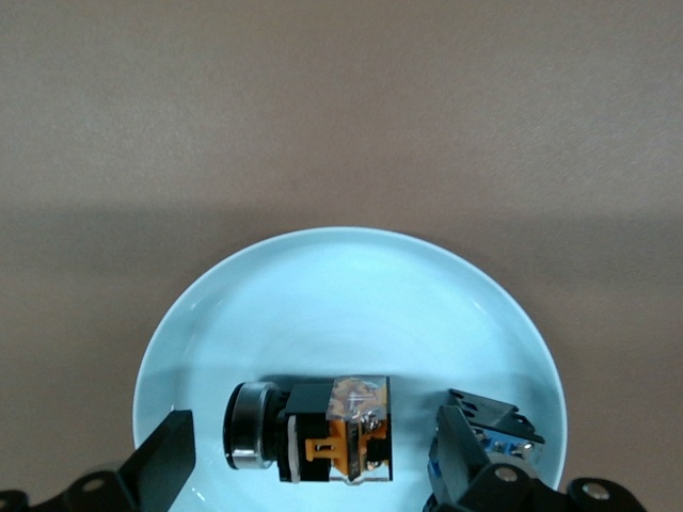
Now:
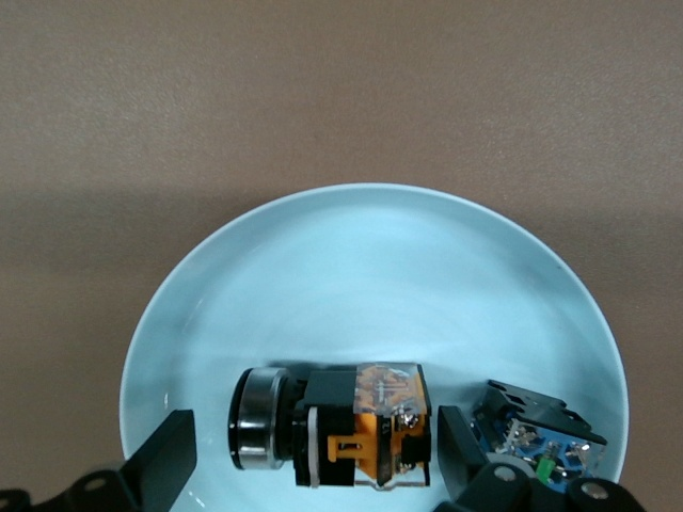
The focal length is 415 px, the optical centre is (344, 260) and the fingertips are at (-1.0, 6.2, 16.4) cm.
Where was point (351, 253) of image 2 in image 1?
[329, 282]
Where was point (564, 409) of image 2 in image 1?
[513, 413]
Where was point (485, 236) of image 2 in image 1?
[440, 267]
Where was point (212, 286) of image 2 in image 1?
[213, 309]
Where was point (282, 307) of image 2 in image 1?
[272, 328]
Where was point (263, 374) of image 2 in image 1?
[252, 388]
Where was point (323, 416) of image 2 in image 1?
[301, 423]
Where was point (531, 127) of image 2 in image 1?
[478, 172]
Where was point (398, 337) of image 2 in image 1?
[371, 353]
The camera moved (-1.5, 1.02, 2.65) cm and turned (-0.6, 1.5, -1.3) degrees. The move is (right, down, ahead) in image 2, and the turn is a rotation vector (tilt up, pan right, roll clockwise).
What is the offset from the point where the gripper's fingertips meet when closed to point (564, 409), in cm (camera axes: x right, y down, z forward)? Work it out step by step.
In image 1: (513, 413)
Lens distortion: small
Without the rotation = (513, 413) rotated by (0.6, -1.5, 1.3) degrees = (496, 410)
Shift in x = 496 - 564 = -68 px
Pixels from centre = 496 - 344 = 152 px
Depth = (focal length * move right - pixels from centre * move ahead) / shift = (415 * (-1.5) - 152 * 2.65) / (-68) = (-622.5 - 402.8) / (-68) = -1025.3 / (-68) = 15.1 cm
Right of the camera = (x - centre x) * depth / focal length = (564 - 344) * 15.1 / 415 = 8.0 cm
Down from the camera = (y - centre y) * depth / focal length = (409 - 260) * 15.1 / 415 = 5.4 cm
Offset = (right, down, depth) - fingertips = (8.0, 5.4, 15.1) - (-1.0, 6.2, 16.4) = (9.0, -0.8, -1.3) cm
Between the fingers? no
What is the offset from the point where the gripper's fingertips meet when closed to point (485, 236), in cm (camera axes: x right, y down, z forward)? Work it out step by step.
In image 1: (440, 267)
Lens distortion: small
Without the rotation = (440, 267) rotated by (0.6, -1.5, 1.3) degrees = (428, 265)
Shift in x = 428 - 485 = -57 px
Pixels from centre = 428 - 344 = 84 px
Depth = (focal length * move right - pixels from centre * move ahead) / shift = (415 * (-1.5) - 84 * 2.65) / (-57) = (-622.5 - 222.6) / (-57) = -845.1 / (-57) = 14.8 cm
Right of the camera = (x - centre x) * depth / focal length = (485 - 344) * 14.8 / 415 = 5.0 cm
Down from the camera = (y - centre y) * depth / focal length = (236 - 260) * 14.8 / 415 = -0.9 cm
Offset = (right, down, depth) - fingertips = (5.0, -0.9, 14.8) - (-1.0, 6.2, 16.4) = (6.0, -7.1, -1.6) cm
Between the fingers? no
